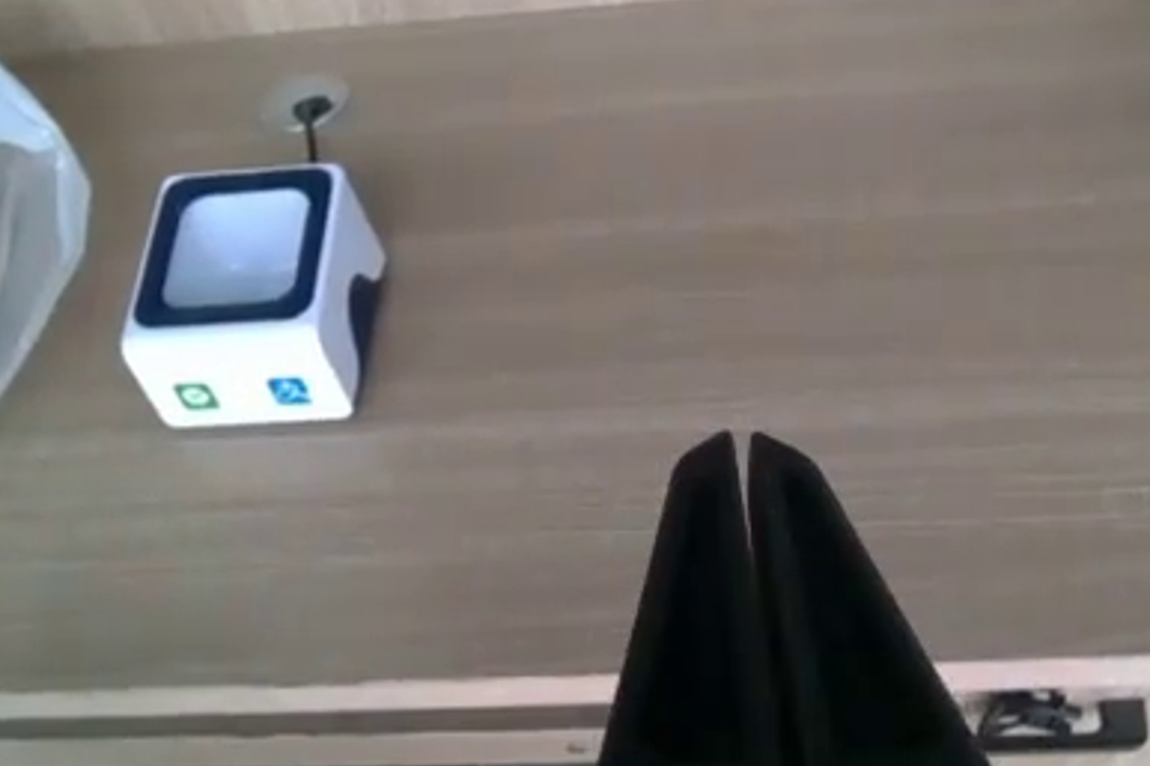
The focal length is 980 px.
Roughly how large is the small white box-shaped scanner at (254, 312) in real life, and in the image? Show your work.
Actual size ~ 12.5 cm
Opposite edges: (248, 171), (260, 421)
Apparent size = sqrt((260 - 248)**2 + (421 - 171)**2) = 250 px
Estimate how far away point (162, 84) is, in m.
0.607
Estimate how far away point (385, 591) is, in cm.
40.9
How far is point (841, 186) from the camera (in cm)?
52.4
